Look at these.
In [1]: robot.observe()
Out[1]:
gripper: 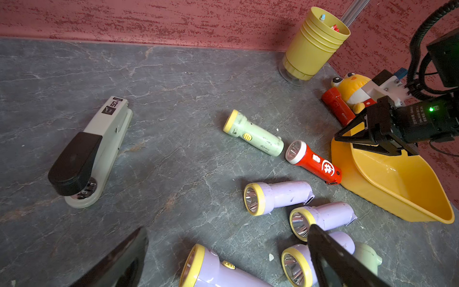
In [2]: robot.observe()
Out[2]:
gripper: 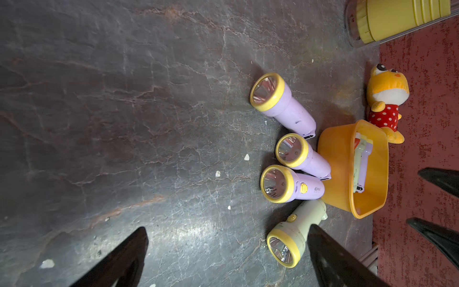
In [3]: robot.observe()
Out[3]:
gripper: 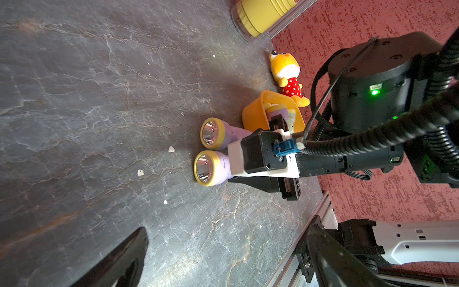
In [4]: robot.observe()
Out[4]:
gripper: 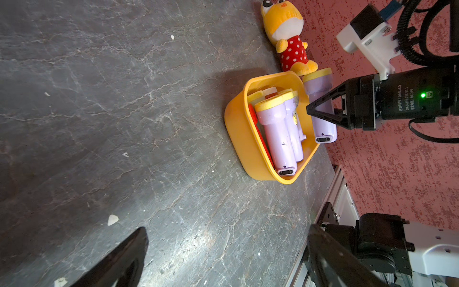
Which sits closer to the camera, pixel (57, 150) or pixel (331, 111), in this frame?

Pixel (57, 150)

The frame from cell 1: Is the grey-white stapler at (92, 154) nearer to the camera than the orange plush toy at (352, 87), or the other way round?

The grey-white stapler

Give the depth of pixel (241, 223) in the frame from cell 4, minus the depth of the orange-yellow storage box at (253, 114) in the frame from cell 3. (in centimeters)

-7.9 cm

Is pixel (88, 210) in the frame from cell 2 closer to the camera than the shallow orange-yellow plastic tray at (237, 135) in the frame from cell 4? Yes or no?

Yes

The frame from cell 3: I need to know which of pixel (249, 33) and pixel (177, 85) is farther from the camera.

Pixel (249, 33)

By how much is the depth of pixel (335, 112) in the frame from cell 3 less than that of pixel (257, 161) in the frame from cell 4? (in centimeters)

7.7 cm

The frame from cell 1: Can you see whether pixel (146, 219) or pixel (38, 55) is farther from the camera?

Pixel (38, 55)

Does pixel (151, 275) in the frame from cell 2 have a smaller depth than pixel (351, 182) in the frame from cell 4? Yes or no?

Yes

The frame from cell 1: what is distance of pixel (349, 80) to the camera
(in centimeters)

49.5 cm

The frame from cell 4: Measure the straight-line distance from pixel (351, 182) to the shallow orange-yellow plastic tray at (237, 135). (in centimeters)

59.3 cm

